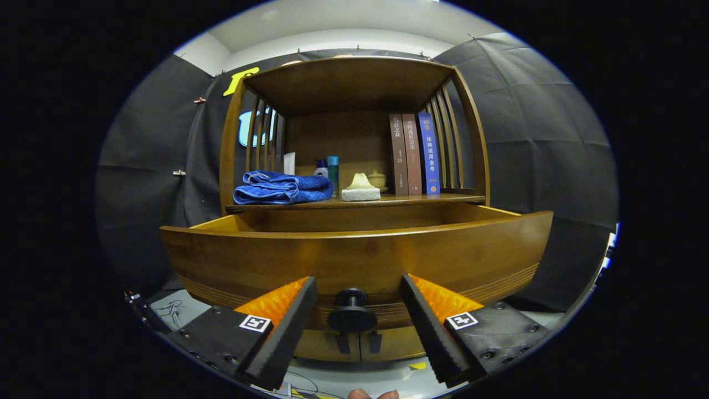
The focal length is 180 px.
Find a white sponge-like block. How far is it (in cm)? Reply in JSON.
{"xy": [360, 196], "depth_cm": 32.4}
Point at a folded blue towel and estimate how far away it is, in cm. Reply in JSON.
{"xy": [279, 188], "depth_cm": 31.6}
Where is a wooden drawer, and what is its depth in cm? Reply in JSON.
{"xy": [354, 252], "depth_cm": 13.8}
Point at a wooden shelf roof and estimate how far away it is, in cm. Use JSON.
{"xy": [349, 83], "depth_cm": 40.5}
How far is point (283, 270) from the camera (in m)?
0.138
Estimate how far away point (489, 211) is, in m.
0.238
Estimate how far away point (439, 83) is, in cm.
36.7
